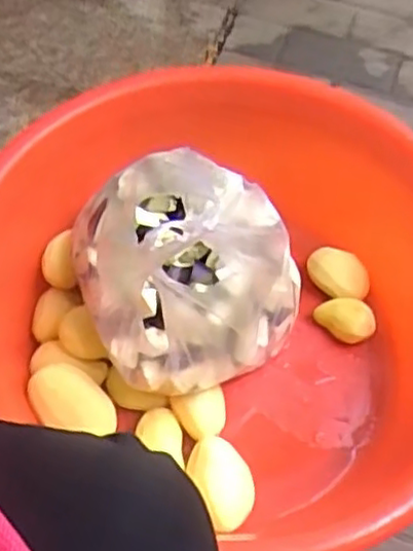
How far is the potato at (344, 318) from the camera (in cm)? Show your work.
Opposite edges: (312, 318), (375, 318)
Actual size ≈ 8.1 cm
Size in the image = 375 − 312 = 63 px
Focal length ≈ 720 px
Distance from the camera = focal length × actual size ÷ size in the image = 720 × 8.1 ÷ 63 = 92.6 cm
